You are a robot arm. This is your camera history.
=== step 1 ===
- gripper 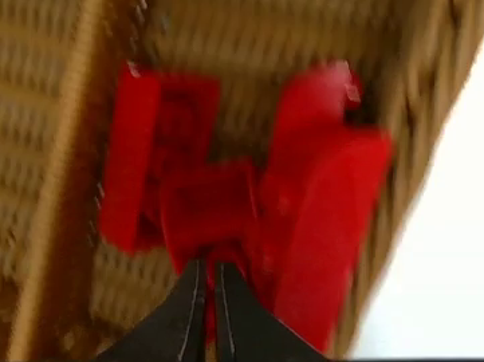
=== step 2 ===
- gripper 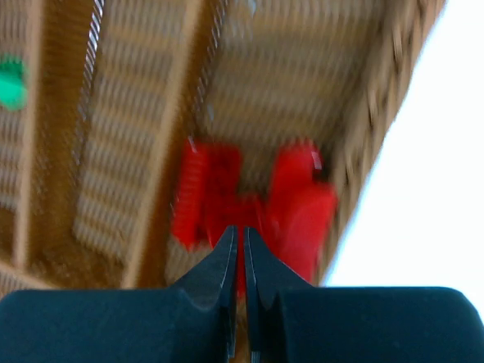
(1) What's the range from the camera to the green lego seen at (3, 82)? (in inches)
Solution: 8 inches
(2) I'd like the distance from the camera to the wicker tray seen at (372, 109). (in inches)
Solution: 5 inches
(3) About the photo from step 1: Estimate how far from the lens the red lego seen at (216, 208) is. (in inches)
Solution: 7 inches
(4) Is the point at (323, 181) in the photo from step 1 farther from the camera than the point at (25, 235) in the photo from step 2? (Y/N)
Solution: N
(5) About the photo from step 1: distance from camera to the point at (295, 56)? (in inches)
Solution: 8 inches
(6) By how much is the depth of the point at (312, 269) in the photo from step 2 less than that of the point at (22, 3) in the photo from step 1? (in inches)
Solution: 2 inches
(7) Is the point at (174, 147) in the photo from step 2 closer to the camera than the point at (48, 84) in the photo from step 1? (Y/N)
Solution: Y
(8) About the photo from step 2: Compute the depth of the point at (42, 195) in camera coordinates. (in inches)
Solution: 9 inches
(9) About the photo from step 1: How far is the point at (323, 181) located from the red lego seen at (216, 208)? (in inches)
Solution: 2 inches
